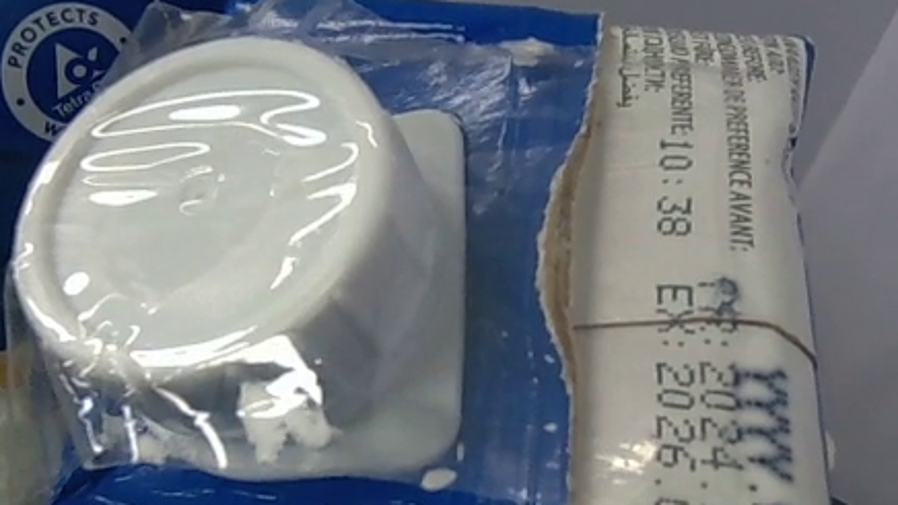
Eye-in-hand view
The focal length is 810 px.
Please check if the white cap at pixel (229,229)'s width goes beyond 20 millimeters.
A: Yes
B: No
A
